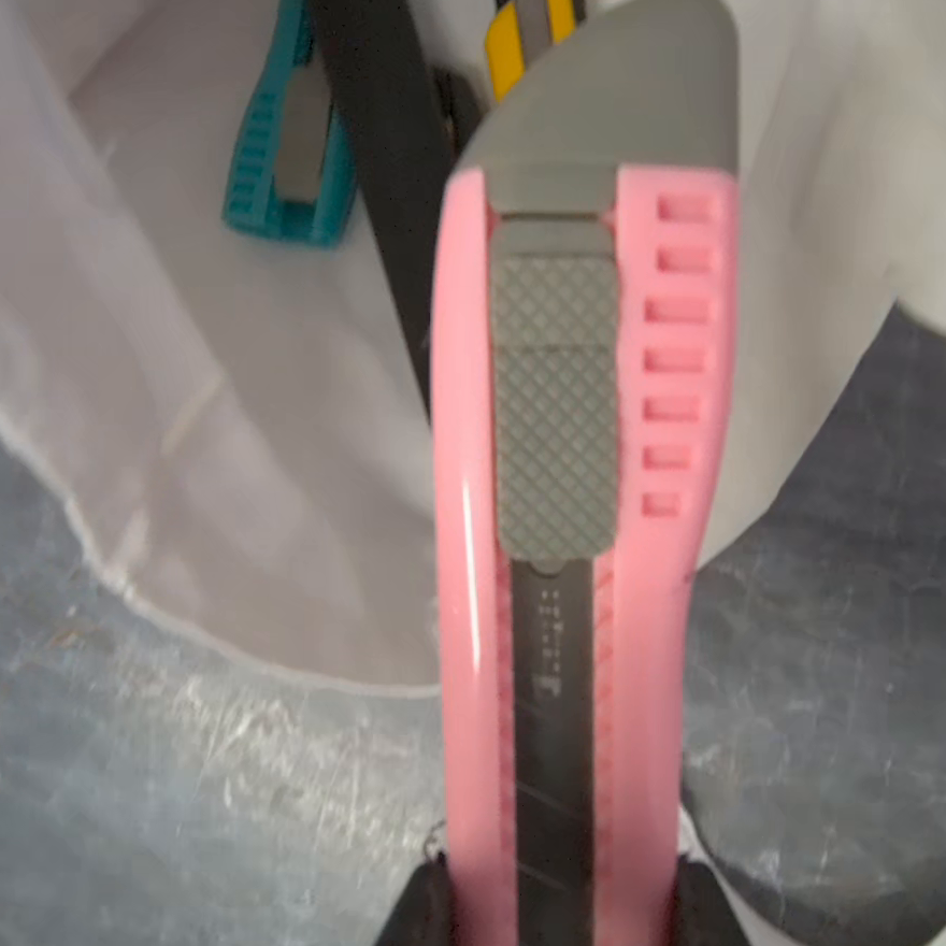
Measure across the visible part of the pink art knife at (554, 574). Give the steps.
True size: about 2.8 cm
Opposite edges: (439, 570), (691, 579)
Size in the image = sqrt((691 - 439)^2 + (579 - 570)^2) = 252 px
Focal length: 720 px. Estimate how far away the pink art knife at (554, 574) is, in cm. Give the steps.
Distance = focal length * true size / size in the image = 720 * 2.8 / 252 = 8.0 cm
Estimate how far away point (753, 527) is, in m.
0.208
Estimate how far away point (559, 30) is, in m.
0.206
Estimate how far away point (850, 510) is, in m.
0.207
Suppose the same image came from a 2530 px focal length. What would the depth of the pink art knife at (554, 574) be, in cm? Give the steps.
Distance = focal length * true size / size in the image = 2530 * 2.8 / 252 = 28.1 cm
